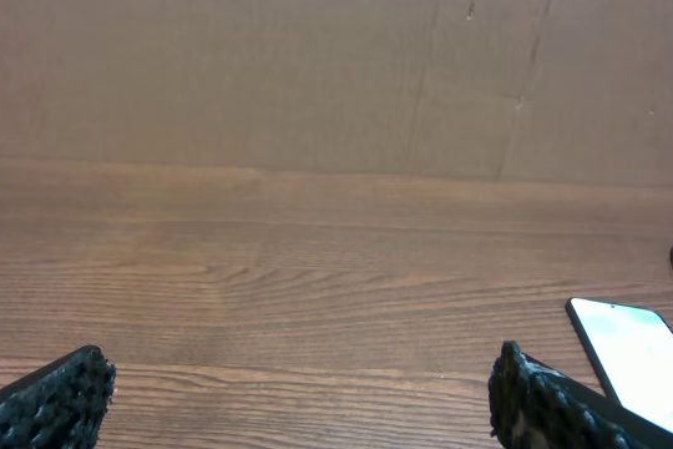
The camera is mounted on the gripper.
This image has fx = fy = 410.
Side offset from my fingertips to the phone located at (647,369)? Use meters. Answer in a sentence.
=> Seen from the wrist camera, the phone located at (647,369) is offset from the fingertips by 0.260 m right.
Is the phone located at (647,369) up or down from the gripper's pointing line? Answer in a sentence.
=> For pointing at the phone located at (647,369), the required vertical shift in the gripper frame is down.
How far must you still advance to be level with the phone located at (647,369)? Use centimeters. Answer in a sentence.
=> The forward offset of the phone located at (647,369) from the gripper's fingertips along the approach axis is 15.6 cm.
